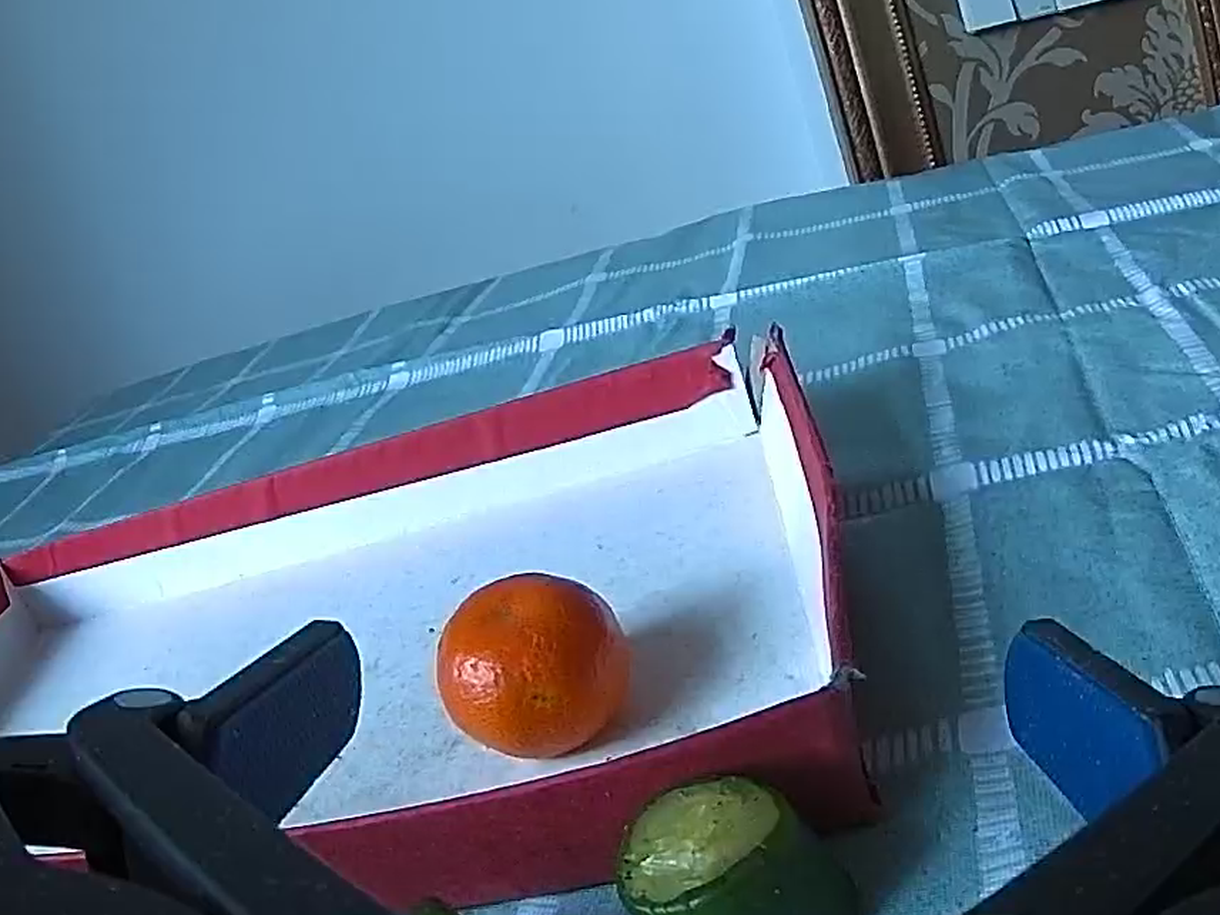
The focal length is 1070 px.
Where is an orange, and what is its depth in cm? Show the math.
Position in the image: (533, 666)
Edge pixels: (436, 665), (629, 665)
Apparent size = 629 − 436 = 193 px
Real size ≈ 4.2 cm
Distance = focal length × real size ÷ apparent size = 1070 × 4.2 ÷ 193 = 23.3 cm
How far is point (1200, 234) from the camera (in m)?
0.40
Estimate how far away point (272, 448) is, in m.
0.50
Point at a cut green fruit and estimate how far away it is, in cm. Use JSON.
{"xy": [714, 853], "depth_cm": 15.4}
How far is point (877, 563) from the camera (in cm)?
26.3
